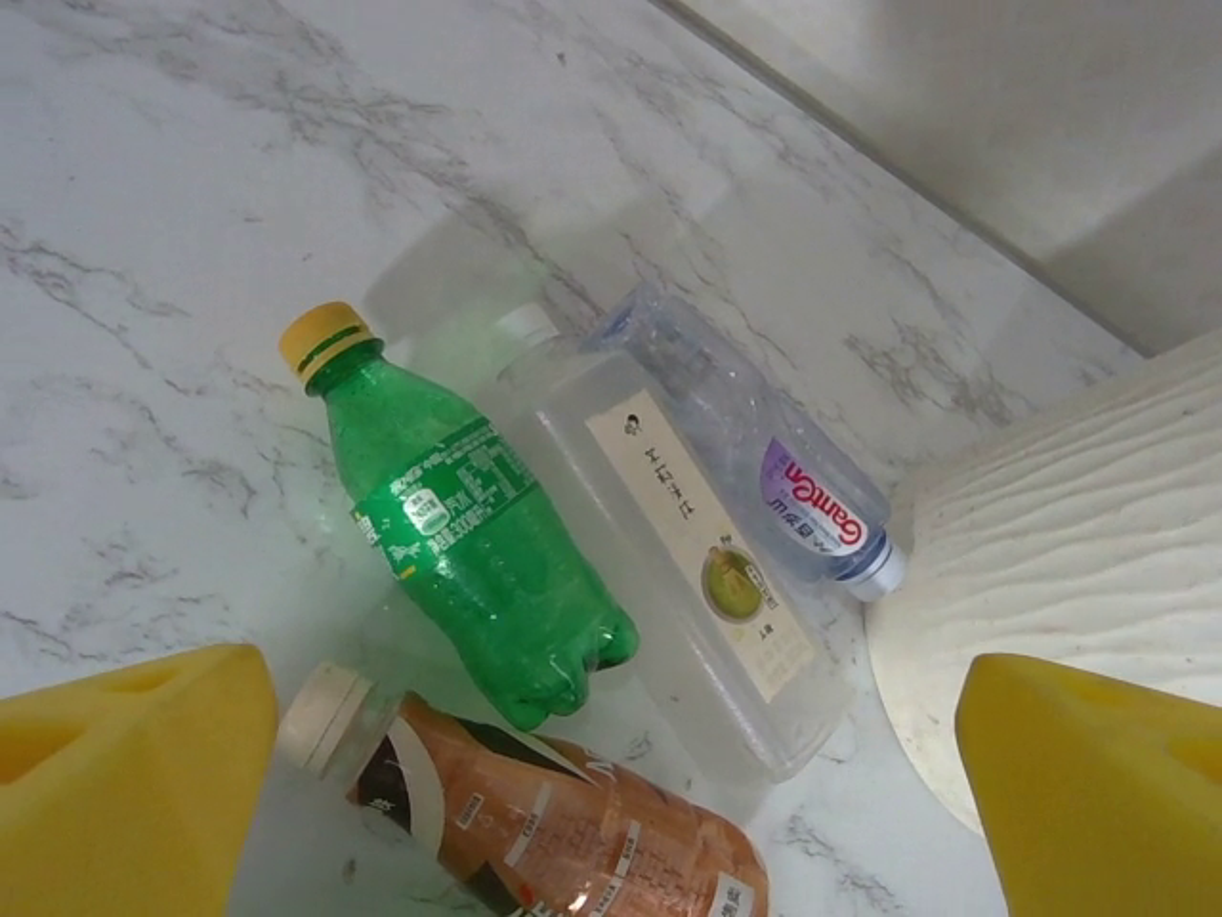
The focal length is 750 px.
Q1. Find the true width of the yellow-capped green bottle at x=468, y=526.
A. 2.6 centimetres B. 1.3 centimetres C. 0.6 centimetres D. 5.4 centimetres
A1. D

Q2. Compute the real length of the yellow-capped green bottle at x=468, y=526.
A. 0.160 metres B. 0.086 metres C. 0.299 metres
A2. A

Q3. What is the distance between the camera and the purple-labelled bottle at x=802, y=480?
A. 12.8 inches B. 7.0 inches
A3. A

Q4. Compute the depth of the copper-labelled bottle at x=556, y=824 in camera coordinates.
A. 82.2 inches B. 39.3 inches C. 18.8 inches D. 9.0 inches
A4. D

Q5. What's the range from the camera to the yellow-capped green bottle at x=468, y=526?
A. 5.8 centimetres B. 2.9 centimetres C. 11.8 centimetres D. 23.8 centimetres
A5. D

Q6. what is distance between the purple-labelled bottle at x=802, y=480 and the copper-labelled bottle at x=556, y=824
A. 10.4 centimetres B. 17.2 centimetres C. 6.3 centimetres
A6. B

